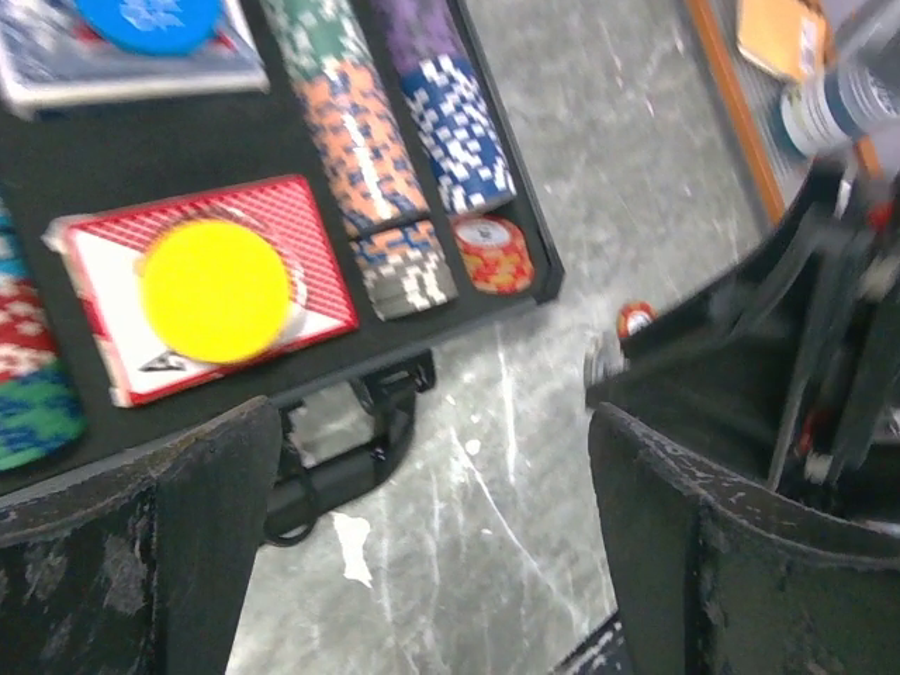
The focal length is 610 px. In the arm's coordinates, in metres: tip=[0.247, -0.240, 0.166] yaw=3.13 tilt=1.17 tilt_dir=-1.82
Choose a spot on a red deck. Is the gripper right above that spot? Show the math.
Red deck: at (312, 239)
Spot straight below the gripper: (273, 441)
Error right in the image ~ -0.006 m (measured parallel to the ground, though from here the point appears right of the landing spot)
Error up in the image ~ 0.077 m
Image right, in the arm's axes = (cos(yaw), sin(yaw)) = (cos(3.13), sin(3.13)) = (-1.000, 0.012)
Image up, in the arm's axes = (-sin(yaw), cos(yaw)) = (-0.012, -1.000)
Move = error right * image right + error up * image up = -0.006 * (-1.000, 0.012) + 0.077 * (-0.012, -1.000) = (0.005, -0.077) m
Goal = tip + move = (0.247, -0.240) + (0.005, -0.077) = (0.252, -0.317) m
Distance to move = sqrt(0.005**2 + (-0.077)**2) = 0.077 m
Lined up (within 0.02 m)? 0.077 >= 0.02, so no
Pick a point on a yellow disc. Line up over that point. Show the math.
Yellow disc: at (214, 291)
Spot straight below the gripper: (273, 441)
Error right in the image ~ -0.043 m
Error up in the image ~ 0.046 m
Image right, in the arm's axes = (cos(yaw), sin(yaw)) = (cos(3.13), sin(3.13)) = (-1.000, 0.012)
Image up, in the arm's axes = (-sin(yaw), cos(yaw)) = (-0.012, -1.000)
Move = error right * image right + error up * image up = -0.043 * (-1.000, 0.012) + 0.046 * (-0.012, -1.000) = (0.042, -0.047) m
Goal = tip + move = (0.247, -0.240) + (0.042, -0.047) = (0.289, -0.287) m
Distance to move = sqrt(0.042**2 + (-0.047)**2) = 0.063 m
Already lined up (within 0.02 m)? 0.063 >= 0.02, so no
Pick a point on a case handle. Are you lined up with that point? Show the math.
Case handle: at (348, 457)
Spot straight below the gripper: (273, 441)
Error right in the image ~ 0.030 m
Error up in the image ~ -0.007 m
Image right, in the arm's axes = (cos(yaw), sin(yaw)) = (cos(3.13), sin(3.13)) = (-1.000, 0.012)
Image up, in the arm's axes = (-sin(yaw), cos(yaw)) = (-0.012, -1.000)
Move = error right * image right + error up * image up = 0.030 * (-1.000, 0.012) + (-0.007) * (-0.012, -1.000) = (-0.030, 0.007) m
Goal = tip + move = (0.247, -0.240) + (-0.030, 0.007) = (0.217, -0.233) m
Distance to move = sqrt((-0.030)**2 + 0.007**2) = 0.031 m
Lined up (within 0.02 m)? 0.031 >= 0.02, so no
